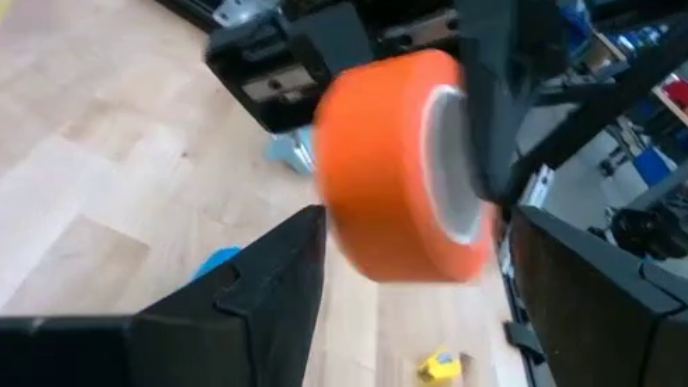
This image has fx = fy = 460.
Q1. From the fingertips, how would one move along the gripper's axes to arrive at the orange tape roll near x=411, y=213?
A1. left: 0.002m, up: 0.006m, back: 0.008m

